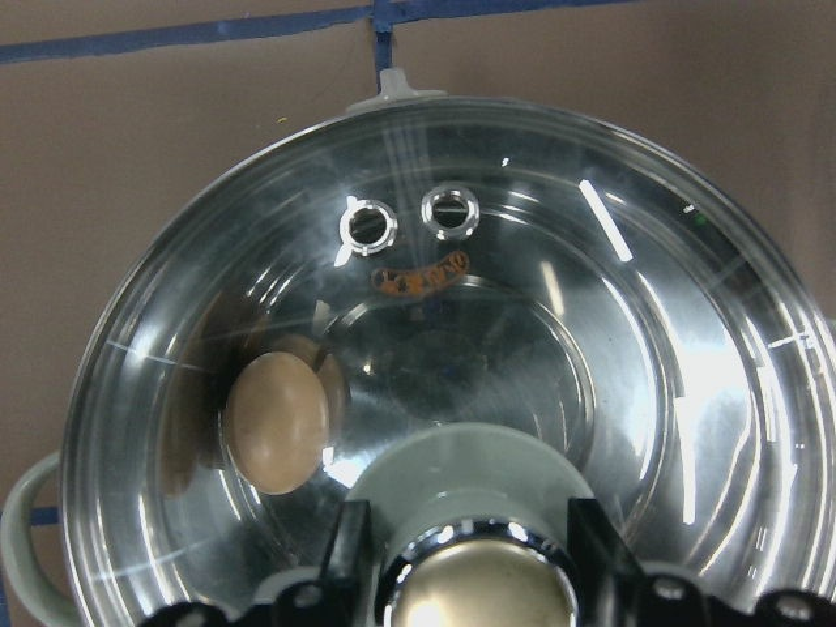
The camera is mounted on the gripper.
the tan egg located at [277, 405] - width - 41 mm
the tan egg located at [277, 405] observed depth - 242 mm
